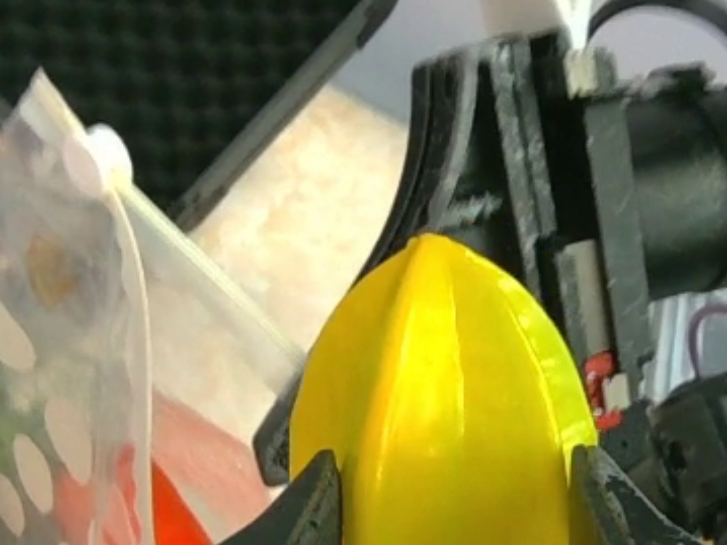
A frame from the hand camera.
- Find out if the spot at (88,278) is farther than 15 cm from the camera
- Yes
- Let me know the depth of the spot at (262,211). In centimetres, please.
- About 60.9 cm
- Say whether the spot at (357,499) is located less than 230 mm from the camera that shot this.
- Yes
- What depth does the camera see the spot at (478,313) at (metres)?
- About 0.143 m
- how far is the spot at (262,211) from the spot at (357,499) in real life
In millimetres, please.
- About 484 mm
